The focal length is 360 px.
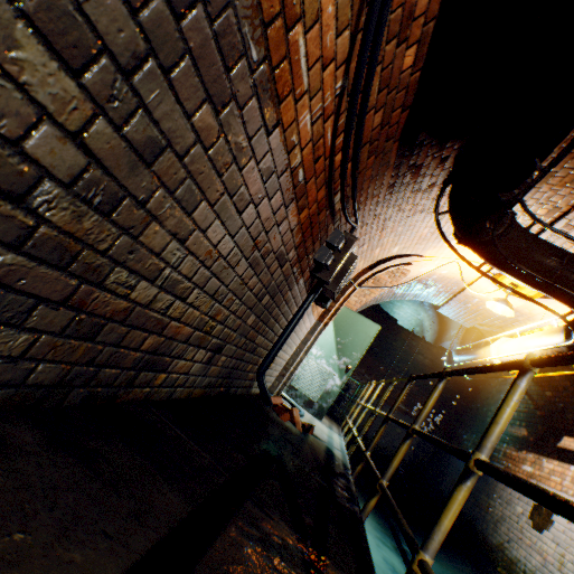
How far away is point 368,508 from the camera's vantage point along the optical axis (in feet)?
8.80

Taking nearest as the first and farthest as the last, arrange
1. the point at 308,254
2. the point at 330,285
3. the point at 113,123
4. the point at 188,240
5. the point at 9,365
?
the point at 113,123 → the point at 9,365 → the point at 188,240 → the point at 308,254 → the point at 330,285

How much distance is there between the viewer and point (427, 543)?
1.54 m

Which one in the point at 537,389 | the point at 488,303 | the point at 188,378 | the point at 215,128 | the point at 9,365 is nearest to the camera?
the point at 9,365

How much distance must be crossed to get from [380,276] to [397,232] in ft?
8.65

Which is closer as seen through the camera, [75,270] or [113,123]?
[113,123]

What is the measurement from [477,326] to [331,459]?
6601mm

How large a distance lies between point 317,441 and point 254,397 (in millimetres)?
928

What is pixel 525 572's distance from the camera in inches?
234

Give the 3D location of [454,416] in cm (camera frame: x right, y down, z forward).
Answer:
(550, 429, 1247)

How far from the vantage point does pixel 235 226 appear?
5.36 ft

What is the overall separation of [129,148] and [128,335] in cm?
76

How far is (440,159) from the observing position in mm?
3489

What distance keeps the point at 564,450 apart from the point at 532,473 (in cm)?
87

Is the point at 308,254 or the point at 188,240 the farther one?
the point at 308,254

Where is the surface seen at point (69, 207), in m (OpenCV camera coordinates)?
(-0.54, -0.20, 0.84)

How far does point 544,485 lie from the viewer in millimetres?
6671

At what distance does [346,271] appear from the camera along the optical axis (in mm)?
3778

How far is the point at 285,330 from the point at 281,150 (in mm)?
2438

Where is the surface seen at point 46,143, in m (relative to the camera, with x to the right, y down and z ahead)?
(-0.51, -0.30, 0.71)

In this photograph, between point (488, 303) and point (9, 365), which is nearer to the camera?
point (9, 365)

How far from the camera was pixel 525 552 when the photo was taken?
20.3 feet

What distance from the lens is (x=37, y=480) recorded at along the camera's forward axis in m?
0.88
